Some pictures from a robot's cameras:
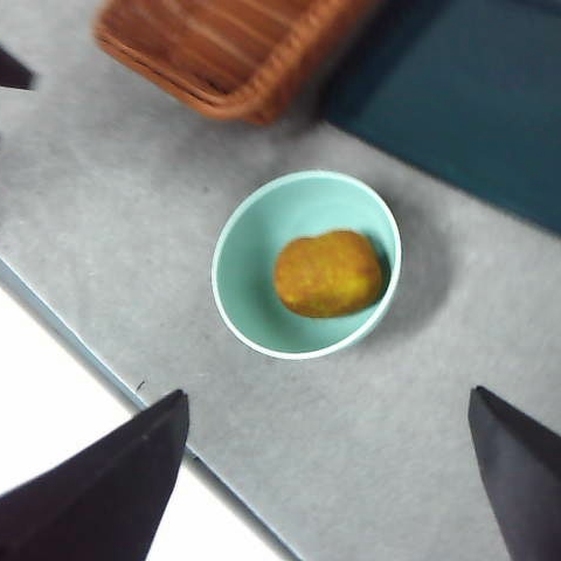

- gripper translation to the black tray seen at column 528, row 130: right 13.3 centimeters, up 3.7 centimeters, forward 26.1 centimeters
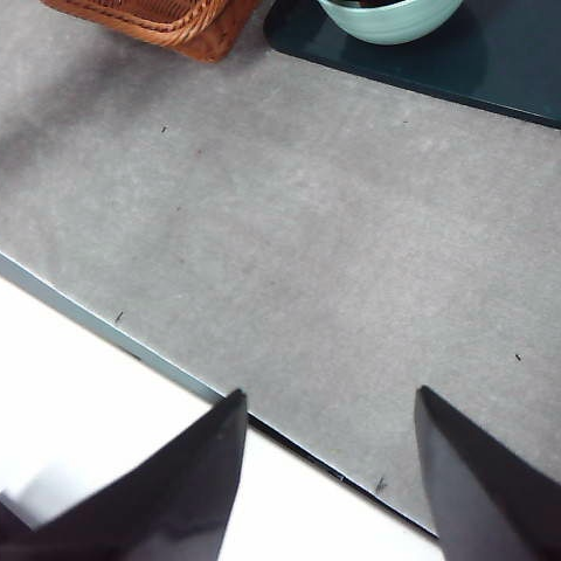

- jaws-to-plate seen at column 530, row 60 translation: right 13.5 centimeters, up 8.0 centimeters, forward 28.1 centimeters
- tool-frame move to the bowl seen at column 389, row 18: right 3.8 centimeters, up 10.4 centimeters, forward 26.0 centimeters
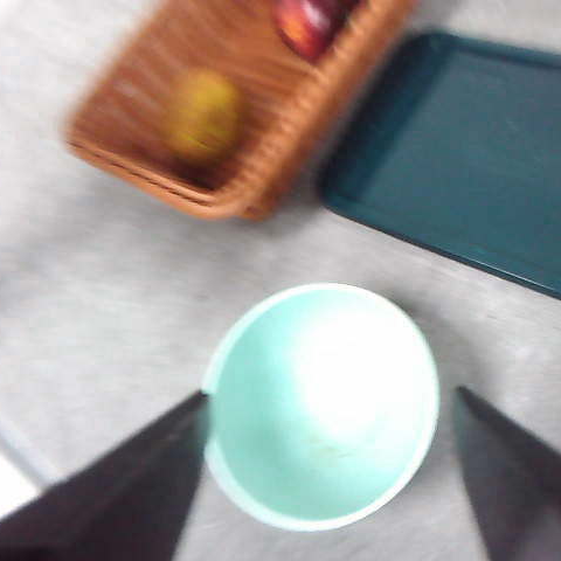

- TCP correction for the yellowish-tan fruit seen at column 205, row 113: left 8.6 centimeters, up 4.6 centimeters
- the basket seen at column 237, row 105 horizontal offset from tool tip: left 6.5 centimeters
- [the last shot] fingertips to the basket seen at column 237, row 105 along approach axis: 29.7 centimeters
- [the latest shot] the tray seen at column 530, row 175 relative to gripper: right 12.4 centimeters, up 1.3 centimeters, forward 22.4 centimeters
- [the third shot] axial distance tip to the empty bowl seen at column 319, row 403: 16.1 centimeters
